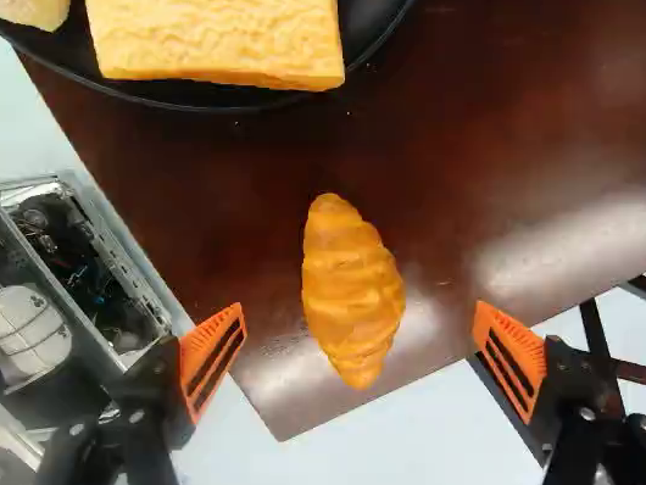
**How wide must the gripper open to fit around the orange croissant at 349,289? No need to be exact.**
Just about 7 cm.

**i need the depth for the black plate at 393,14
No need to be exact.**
It's 15 cm away.

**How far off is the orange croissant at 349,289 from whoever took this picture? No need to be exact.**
Its depth is about 17 cm.

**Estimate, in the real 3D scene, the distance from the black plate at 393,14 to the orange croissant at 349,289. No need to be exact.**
The distance is about 15 cm.

